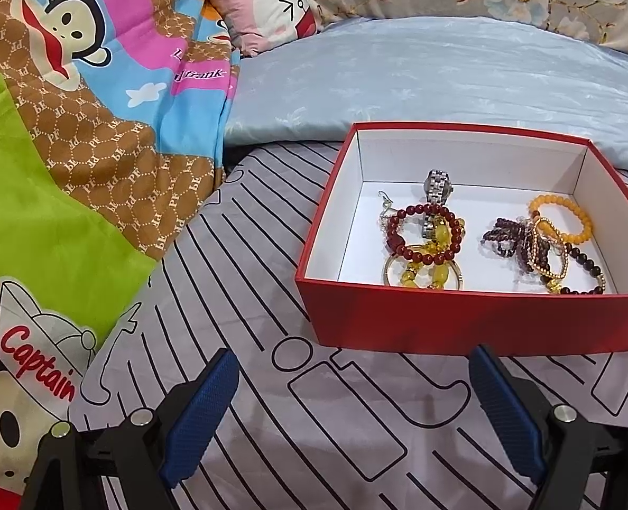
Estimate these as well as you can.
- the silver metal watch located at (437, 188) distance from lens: 249 mm
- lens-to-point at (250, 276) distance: 250 mm
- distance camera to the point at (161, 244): 361 mm
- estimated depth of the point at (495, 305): 130 mm
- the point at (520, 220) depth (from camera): 236 mm
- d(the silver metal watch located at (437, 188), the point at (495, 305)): 143 mm
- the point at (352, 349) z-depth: 194 mm
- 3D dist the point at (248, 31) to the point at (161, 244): 651 mm
